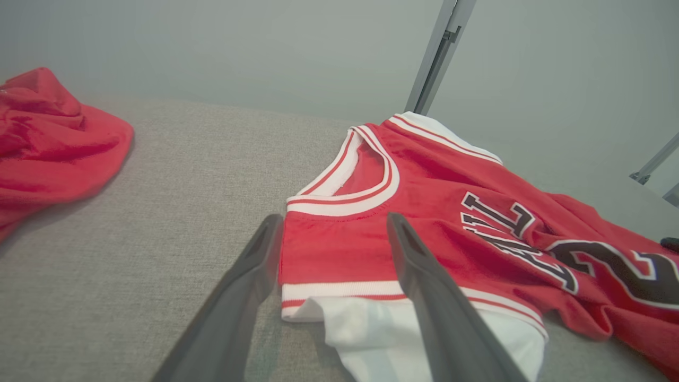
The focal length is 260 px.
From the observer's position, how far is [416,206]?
212 mm

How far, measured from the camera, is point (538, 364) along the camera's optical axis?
0.13 meters

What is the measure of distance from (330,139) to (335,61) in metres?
0.36

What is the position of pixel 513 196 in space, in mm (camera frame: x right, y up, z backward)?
(155, 4, -230)

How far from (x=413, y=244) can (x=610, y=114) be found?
42.57 inches

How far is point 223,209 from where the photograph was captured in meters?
0.19

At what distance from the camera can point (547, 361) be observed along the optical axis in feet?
0.53

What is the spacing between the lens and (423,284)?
7.4 centimetres

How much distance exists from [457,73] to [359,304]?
69.6cm

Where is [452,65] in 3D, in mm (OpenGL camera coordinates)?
(272, 331, -627)

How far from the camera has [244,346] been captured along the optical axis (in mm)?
68

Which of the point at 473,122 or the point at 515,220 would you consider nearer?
the point at 515,220

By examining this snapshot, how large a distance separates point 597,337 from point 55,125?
41.8 cm

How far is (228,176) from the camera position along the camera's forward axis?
0.22 meters

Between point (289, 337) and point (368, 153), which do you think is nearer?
point (289, 337)

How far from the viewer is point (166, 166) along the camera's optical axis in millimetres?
215

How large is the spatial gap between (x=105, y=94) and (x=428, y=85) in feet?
2.11

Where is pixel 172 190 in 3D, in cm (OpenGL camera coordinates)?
(-12.8, 0.8, -19.5)

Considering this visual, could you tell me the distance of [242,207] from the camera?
0.20 m

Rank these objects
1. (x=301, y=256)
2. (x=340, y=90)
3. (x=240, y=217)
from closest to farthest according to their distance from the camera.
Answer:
(x=301, y=256) < (x=240, y=217) < (x=340, y=90)

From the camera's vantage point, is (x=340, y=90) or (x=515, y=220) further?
(x=340, y=90)

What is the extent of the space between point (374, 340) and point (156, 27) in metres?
0.65

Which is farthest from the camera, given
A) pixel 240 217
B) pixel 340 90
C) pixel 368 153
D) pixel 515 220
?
pixel 340 90
